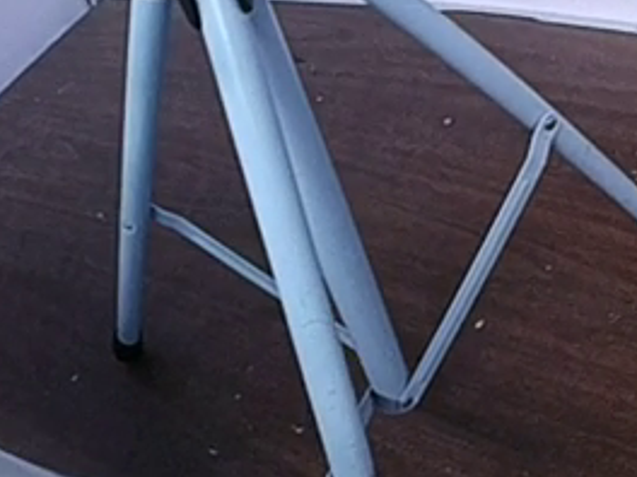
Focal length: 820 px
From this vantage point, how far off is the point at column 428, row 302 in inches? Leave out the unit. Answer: 18.2
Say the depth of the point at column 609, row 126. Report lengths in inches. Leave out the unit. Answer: 20.5
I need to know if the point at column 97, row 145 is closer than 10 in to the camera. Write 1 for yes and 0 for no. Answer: 0
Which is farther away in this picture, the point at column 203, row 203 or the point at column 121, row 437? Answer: point at column 203, row 203
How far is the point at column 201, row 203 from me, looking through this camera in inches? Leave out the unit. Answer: 23.0
